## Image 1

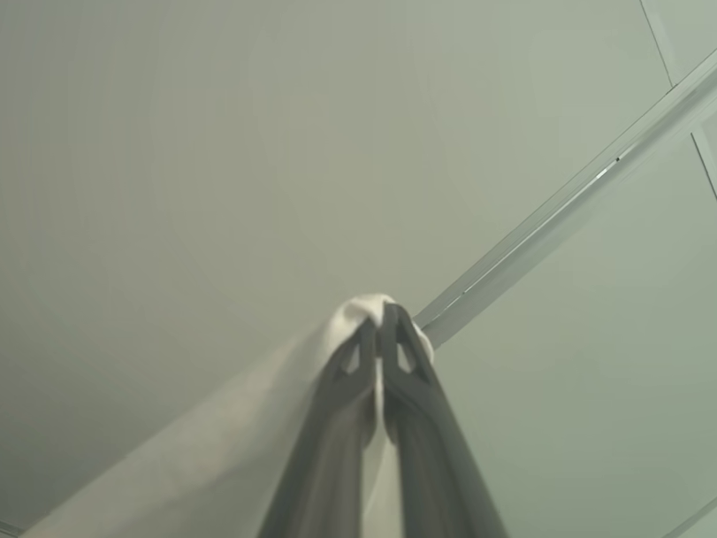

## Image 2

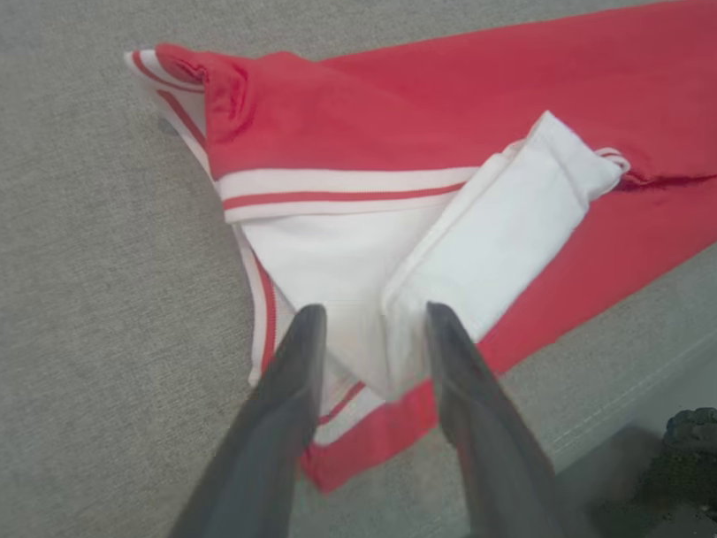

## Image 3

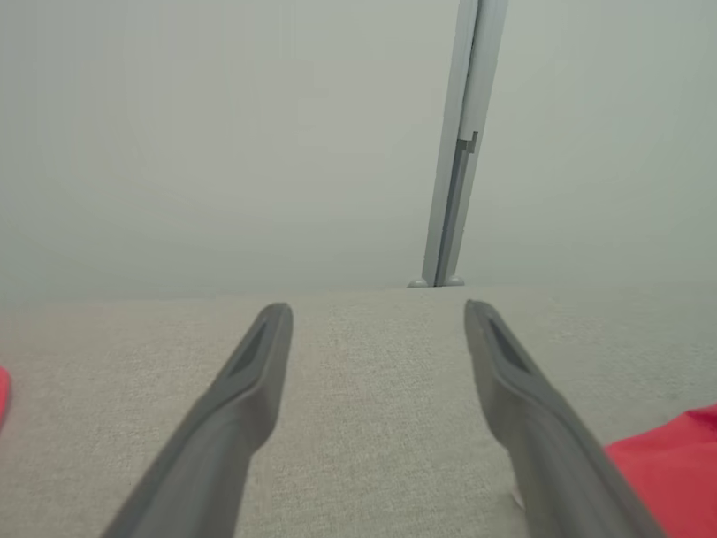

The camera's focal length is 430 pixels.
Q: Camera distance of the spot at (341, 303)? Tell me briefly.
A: I'd say 42.5 cm.
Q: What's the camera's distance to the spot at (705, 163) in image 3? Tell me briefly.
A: The camera is 79.4 cm from the spot at (705, 163) in image 3.
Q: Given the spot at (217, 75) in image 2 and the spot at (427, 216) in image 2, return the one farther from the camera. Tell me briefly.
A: The more distant is the spot at (427, 216) in image 2.
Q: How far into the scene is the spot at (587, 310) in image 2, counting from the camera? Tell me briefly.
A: I'd estimate 19.3 cm.
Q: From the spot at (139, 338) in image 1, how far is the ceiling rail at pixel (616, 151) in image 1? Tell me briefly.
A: The distance is about 67.6 cm.
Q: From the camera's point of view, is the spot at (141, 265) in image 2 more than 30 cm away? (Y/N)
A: N
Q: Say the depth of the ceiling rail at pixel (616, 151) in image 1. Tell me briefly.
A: Its depth is about 56.6 cm.
